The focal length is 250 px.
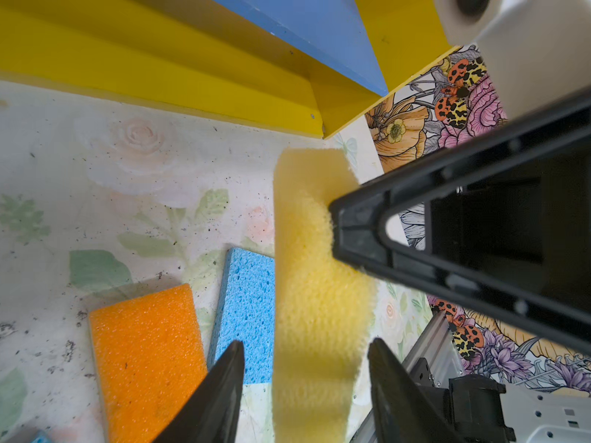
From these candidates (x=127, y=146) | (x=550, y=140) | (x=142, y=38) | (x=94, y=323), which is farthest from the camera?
(x=142, y=38)

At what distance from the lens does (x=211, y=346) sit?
241mm

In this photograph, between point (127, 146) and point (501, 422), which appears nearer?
point (127, 146)

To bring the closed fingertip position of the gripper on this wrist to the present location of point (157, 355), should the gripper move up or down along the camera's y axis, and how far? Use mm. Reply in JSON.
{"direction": "down", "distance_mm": 47}

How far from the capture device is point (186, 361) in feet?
0.687

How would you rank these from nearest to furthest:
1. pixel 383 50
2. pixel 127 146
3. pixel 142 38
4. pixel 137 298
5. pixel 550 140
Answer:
pixel 550 140 → pixel 137 298 → pixel 127 146 → pixel 142 38 → pixel 383 50

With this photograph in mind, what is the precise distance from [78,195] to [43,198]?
0.064ft

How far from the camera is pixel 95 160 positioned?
222 mm

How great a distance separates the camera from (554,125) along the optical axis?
5.6 cm

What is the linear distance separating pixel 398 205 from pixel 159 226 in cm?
23.5

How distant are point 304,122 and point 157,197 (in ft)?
0.922

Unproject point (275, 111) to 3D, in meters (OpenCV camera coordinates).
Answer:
(-0.031, -0.163, 0.391)

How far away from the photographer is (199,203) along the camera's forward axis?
0.275 meters

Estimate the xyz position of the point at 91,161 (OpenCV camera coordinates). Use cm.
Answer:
(-17.3, -4.8, 21.9)

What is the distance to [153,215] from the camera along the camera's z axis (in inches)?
9.48

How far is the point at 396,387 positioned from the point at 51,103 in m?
0.300

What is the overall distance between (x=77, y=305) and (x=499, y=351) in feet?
2.661

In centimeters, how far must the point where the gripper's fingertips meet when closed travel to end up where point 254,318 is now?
18.3

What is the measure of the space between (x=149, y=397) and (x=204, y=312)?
0.072m

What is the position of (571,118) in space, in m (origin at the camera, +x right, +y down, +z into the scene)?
(0.065, -0.022, 0.054)

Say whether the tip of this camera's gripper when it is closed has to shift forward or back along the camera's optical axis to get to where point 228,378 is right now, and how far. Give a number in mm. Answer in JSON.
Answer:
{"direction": "back", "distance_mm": 17}

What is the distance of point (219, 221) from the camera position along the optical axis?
0.285 meters

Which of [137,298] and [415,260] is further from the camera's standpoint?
[137,298]

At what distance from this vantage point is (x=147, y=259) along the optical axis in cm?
22.8

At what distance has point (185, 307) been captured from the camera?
219mm

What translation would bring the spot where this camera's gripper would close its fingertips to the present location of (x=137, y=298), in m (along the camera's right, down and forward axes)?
(-0.125, 0.007, 0.105)
